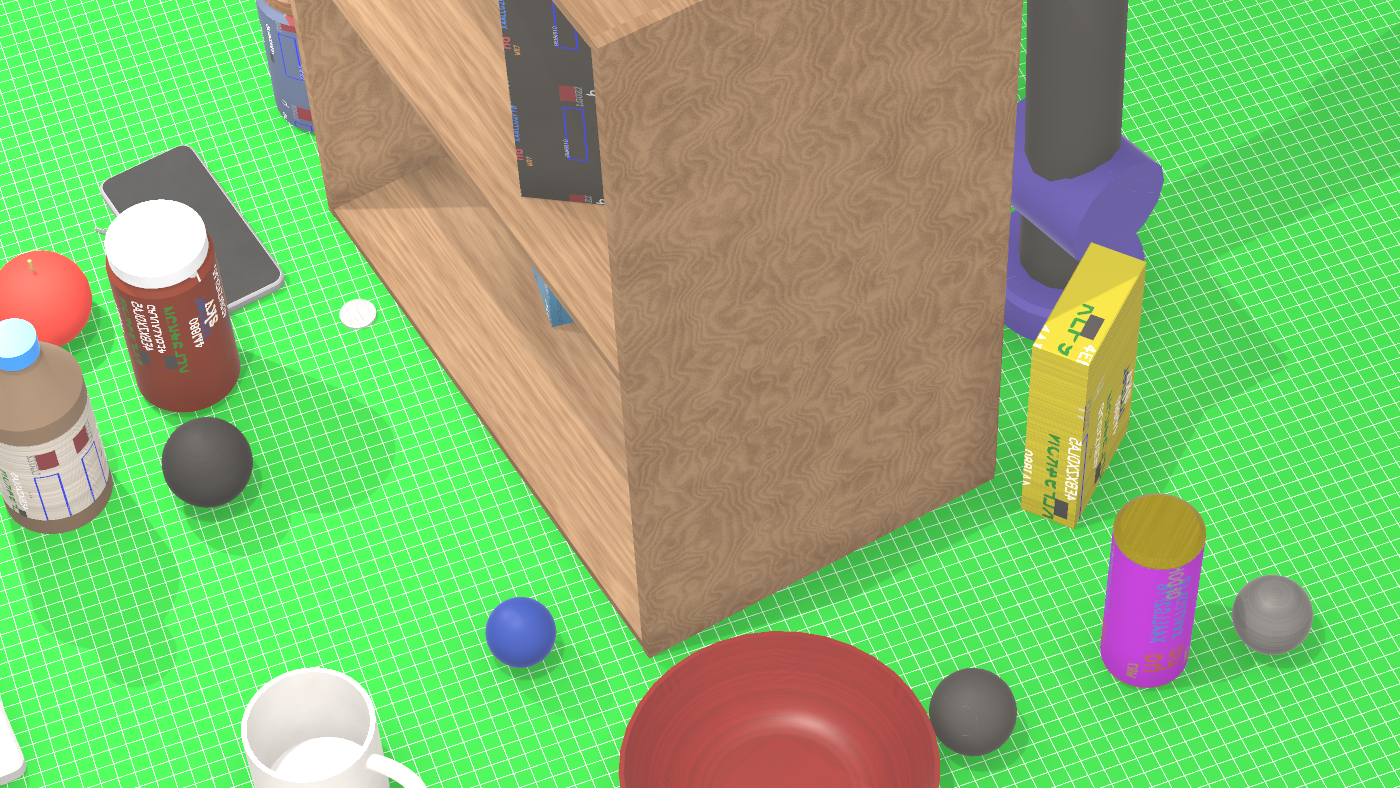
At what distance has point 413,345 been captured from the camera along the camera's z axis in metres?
2.227

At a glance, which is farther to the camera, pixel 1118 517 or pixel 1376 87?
pixel 1376 87

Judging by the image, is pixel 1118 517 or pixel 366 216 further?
pixel 366 216

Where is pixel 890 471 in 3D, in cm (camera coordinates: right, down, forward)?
(11.5, 4.7, 207.2)

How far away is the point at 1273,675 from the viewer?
205.1 centimetres

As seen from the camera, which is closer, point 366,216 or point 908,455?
point 908,455

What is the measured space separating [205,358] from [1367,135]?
2.597ft

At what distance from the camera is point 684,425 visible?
1915 millimetres

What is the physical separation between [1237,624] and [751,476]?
308mm

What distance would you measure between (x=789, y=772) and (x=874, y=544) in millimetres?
174

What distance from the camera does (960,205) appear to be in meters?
1.910

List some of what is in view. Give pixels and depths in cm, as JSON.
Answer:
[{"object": "coin", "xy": [357, 314], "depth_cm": 224.1}]

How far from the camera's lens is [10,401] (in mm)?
2054

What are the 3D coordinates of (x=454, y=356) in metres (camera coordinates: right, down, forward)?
(-0.159, -0.024, 2.210)

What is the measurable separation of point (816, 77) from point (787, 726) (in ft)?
1.498

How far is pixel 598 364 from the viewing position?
2.202m

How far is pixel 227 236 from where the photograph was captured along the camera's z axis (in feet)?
7.473

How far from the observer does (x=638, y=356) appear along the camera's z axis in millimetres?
1844
